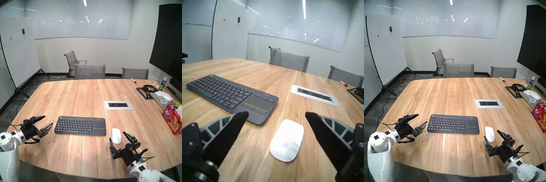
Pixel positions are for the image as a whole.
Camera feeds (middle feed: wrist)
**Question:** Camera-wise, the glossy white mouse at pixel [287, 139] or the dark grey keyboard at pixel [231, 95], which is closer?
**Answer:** The nearer one is the glossy white mouse.

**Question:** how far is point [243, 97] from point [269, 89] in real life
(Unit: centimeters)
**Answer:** That's roughly 15.6 cm.

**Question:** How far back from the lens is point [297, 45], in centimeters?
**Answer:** Close to 240.0 cm.

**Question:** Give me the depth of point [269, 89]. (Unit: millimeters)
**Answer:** Roughly 417 mm from the viewpoint.

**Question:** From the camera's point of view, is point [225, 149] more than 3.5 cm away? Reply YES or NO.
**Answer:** YES.

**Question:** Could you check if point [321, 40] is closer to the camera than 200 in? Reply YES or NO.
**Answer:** YES.

